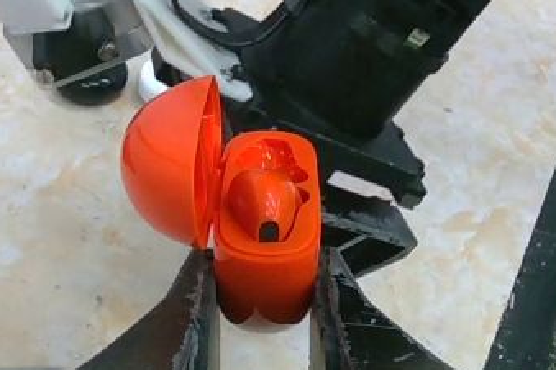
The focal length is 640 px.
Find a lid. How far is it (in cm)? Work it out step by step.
Pixel: (173, 138)
Edges: (122, 162), (218, 162)
Size in the image = 218 - 122 = 96 px
Actual size ~ 1.8 cm
Depth = focal length * actual size / size in the image = 640 * 1.8 / 96 = 12.0 cm
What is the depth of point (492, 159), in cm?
44.7
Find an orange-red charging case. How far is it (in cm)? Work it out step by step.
Pixel: (246, 197)
Edges: (158, 98), (314, 284)
Size in the image = sqrt((314 - 158)**2 + (284 - 98)**2) = 243 px
Actual size ~ 4.6 cm
Depth = focal length * actual size / size in the image = 640 * 4.6 / 243 = 12.1 cm
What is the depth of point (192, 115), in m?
0.120
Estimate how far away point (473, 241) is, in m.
0.394
